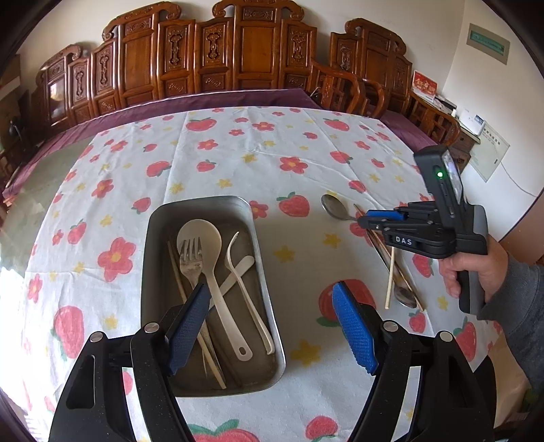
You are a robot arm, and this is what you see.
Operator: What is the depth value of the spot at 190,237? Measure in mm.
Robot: 239 mm
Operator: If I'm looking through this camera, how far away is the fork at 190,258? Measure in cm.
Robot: 22.1 cm
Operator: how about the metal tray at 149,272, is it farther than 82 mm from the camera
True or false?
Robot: True
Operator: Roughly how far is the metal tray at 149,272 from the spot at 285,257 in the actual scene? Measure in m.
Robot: 0.165 m
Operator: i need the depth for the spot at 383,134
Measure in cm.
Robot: 56.2 cm
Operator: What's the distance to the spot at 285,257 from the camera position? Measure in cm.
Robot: 26.6 cm
